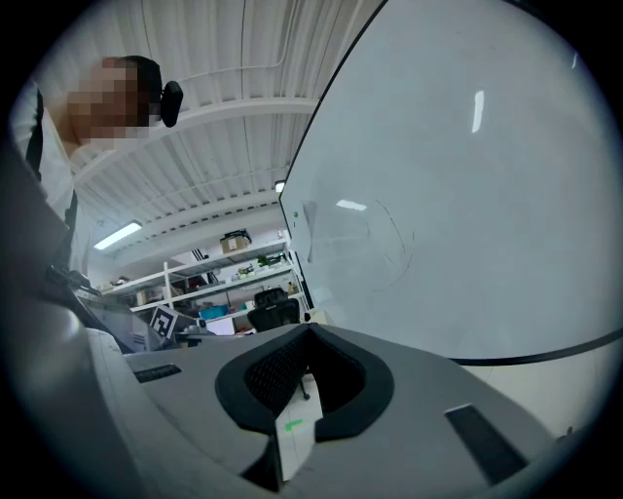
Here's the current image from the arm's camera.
The surface at column 431, row 285 and the surface at column 174, row 287: distance?
a: 11.7 feet b: 51.0 feet c: 24.4 feet d: 106.3 feet
Answer: a: 11.7 feet
Please report how much more distance separates the camera from the surface at column 174, row 287 than from the surface at column 432, row 217.
a: 12.8 feet b: 25.2 feet c: 6.5 feet
Answer: c: 6.5 feet
How far off is the surface at column 217, row 201 from whoever took this picture?
a: 3.9 feet b: 17.6 feet c: 8.3 feet d: 37.3 feet
Answer: c: 8.3 feet
Report the depth value at the surface at column 378, row 152.
a: 2.5 feet b: 1.1 feet c: 1.7 feet
Answer: b: 1.1 feet
Please give distance of the surface at column 378, row 152 from the surface at column 432, row 217.
a: 0.7 feet b: 0.5 feet
Answer: a: 0.7 feet
Checking: how far is the surface at column 272, row 294 from my camera right now?
a: 8.2 feet b: 22.4 feet c: 4.9 feet d: 13.6 feet
Answer: c: 4.9 feet
What's the distance between the surface at column 228, row 285 and the surface at column 217, row 201?
a: 11.1 feet b: 2.6 feet c: 5.3 feet d: 23.0 feet
Answer: c: 5.3 feet
